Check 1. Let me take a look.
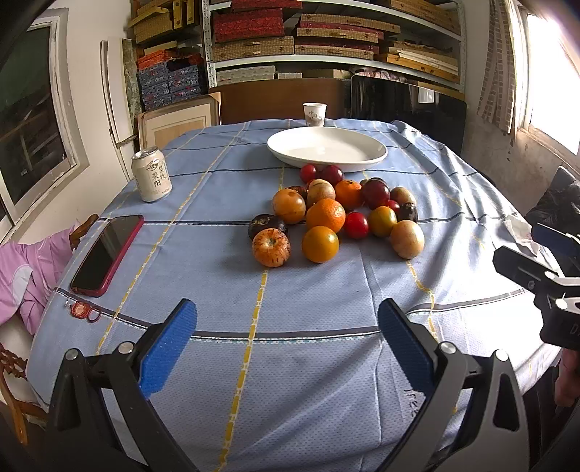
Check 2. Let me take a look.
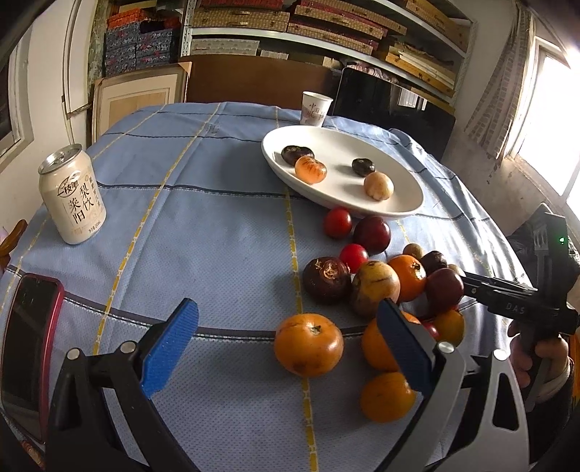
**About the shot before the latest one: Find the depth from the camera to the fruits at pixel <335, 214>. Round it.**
About 0.24 metres.

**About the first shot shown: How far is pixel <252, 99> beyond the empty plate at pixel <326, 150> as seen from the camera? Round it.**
Close to 0.78 metres.

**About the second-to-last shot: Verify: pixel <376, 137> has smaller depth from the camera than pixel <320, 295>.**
no

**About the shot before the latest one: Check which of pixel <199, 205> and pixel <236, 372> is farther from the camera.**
Pixel <199, 205>, it's more distant.

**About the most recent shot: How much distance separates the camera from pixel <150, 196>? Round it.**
Roughly 0.23 metres.

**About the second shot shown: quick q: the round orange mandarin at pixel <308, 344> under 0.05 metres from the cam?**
no

